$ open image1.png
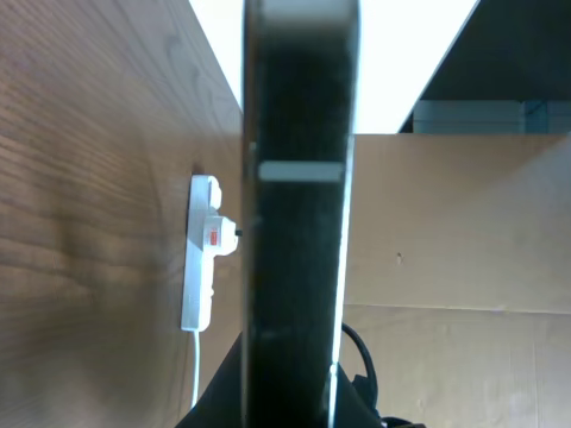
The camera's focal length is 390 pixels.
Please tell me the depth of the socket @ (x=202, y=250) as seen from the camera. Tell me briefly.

Around 51.5 centimetres.

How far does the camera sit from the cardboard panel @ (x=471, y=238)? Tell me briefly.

Roughly 89.2 centimetres from the viewpoint.

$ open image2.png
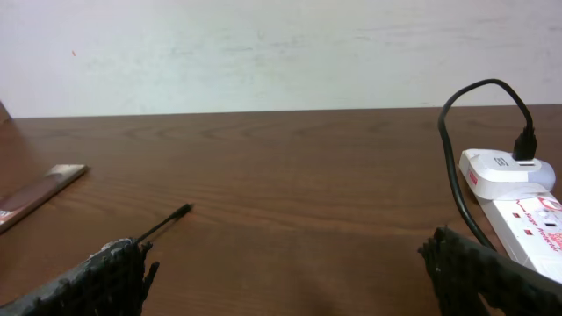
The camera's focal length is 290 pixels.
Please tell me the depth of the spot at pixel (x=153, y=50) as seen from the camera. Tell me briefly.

About 62.1 centimetres.

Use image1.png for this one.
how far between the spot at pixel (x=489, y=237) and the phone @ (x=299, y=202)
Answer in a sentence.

It's about 96.0 centimetres.

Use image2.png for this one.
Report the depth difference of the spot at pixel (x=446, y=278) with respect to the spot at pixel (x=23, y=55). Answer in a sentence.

That's about -61.3 centimetres.

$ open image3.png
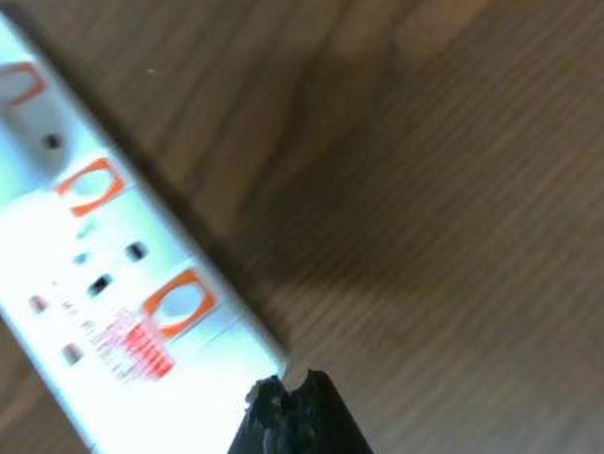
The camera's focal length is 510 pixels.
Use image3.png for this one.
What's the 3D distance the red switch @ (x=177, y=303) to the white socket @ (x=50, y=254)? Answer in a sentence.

The distance is about 4.9 centimetres.

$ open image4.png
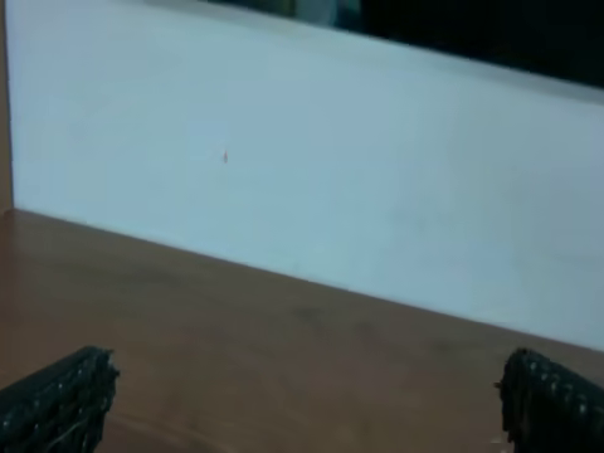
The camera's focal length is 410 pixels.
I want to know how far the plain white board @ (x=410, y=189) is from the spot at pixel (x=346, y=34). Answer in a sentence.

My estimate is 23.3 centimetres.

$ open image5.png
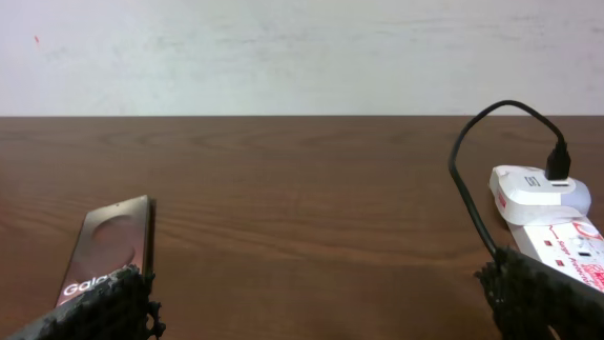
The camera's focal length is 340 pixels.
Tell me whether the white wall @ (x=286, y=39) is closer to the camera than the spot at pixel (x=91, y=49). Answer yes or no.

Yes.

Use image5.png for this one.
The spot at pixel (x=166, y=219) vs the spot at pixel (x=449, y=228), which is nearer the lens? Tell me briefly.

The spot at pixel (x=449, y=228), by the look of it.

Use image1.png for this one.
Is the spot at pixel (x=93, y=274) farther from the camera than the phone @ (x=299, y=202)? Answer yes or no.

Yes.

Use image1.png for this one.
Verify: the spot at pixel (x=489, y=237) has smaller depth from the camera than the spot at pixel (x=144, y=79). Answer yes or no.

No.

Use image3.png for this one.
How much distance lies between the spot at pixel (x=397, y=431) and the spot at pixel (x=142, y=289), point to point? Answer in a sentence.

My estimate is 9.6 centimetres.

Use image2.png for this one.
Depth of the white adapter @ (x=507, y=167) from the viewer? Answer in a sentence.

It's roughly 30.0 centimetres from the lens.

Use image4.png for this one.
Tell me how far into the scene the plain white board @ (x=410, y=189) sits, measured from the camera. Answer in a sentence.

The plain white board @ (x=410, y=189) sits about 60.0 centimetres away.

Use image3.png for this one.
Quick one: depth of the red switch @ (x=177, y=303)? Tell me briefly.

Depth: 16.3 centimetres.

